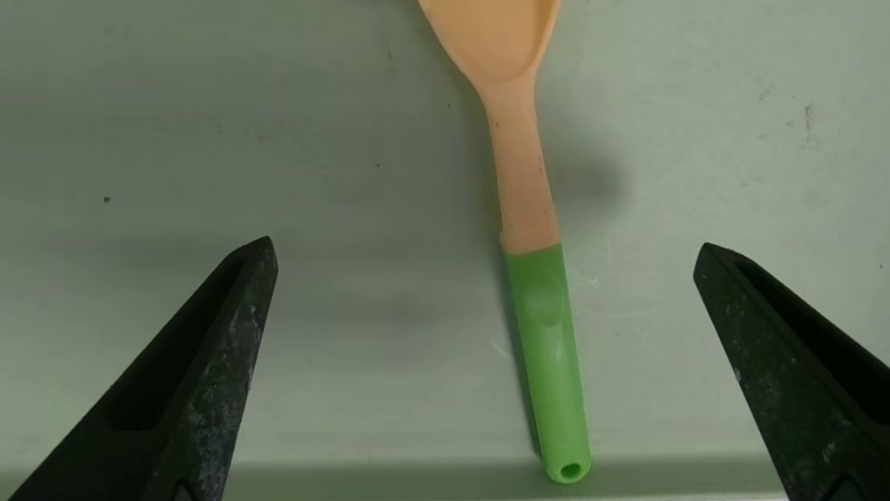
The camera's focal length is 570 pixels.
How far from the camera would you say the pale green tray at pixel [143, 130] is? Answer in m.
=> Around 0.135 meters
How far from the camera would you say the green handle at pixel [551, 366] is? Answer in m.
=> Around 0.151 meters
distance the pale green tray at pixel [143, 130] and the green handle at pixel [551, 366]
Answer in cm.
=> Around 11.8 centimeters
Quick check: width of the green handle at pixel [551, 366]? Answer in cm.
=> Around 1.4 centimeters
